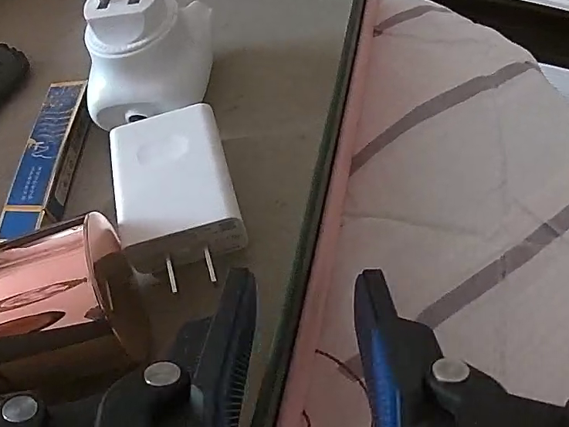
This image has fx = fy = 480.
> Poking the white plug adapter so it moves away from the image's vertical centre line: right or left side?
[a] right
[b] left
a
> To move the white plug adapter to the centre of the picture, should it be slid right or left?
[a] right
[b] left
a
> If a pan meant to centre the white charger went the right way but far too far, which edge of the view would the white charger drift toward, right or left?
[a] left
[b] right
b
